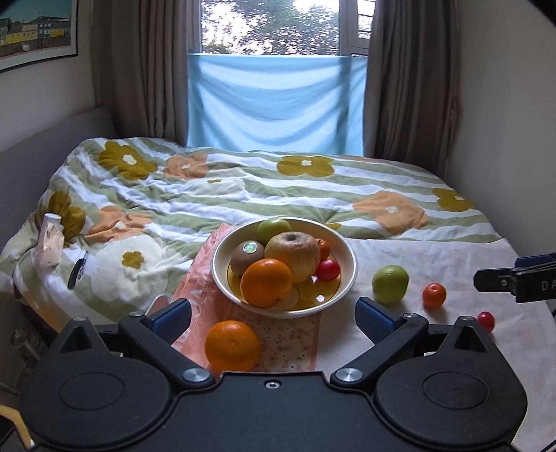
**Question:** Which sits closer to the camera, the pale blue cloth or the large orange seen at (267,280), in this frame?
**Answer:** large orange

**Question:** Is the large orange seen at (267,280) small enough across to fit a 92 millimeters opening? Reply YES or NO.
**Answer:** YES

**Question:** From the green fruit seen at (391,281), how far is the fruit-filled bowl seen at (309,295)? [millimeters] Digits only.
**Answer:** 108

